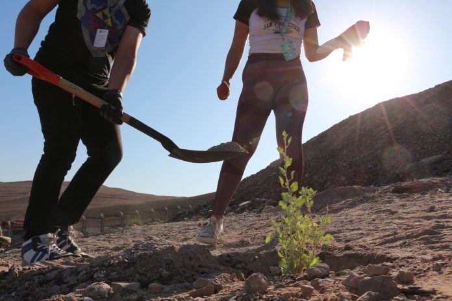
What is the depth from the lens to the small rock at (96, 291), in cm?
169.9
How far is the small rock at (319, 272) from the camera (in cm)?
172.1
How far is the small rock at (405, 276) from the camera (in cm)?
146.2
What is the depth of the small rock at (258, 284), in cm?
156.9
